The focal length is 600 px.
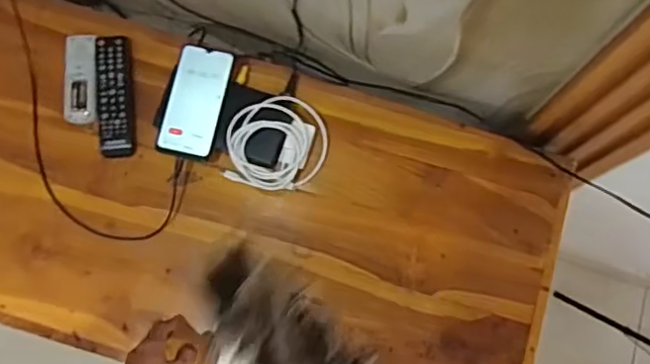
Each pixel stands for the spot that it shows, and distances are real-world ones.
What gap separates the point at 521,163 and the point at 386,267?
235mm

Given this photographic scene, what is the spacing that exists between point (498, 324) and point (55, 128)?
2.142 ft

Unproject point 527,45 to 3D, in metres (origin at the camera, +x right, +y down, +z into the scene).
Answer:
(0.236, -0.160, 0.701)

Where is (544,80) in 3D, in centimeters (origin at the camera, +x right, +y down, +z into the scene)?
(26.9, -12.5, 73.7)

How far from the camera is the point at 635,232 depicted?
148.0 centimetres

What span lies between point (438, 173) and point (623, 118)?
0.240m

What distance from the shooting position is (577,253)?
1539 millimetres

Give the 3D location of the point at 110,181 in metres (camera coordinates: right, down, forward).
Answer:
(-0.294, -0.001, 0.825)

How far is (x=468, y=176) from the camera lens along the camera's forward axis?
815 mm

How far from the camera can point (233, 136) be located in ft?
2.585

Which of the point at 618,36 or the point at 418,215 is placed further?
the point at 418,215

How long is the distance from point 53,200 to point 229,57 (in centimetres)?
30.4

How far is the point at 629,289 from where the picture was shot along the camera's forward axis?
1.509m

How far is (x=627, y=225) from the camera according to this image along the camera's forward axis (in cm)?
147.9

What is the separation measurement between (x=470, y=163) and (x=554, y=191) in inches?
4.83

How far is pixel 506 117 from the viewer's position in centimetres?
94.1

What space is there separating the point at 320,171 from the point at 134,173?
0.839 ft

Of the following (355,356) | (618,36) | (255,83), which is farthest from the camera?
(255,83)

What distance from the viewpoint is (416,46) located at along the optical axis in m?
0.799

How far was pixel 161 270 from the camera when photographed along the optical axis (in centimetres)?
78.8

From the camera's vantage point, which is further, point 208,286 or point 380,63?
point 380,63

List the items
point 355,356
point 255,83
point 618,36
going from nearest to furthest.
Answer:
point 618,36 < point 355,356 < point 255,83
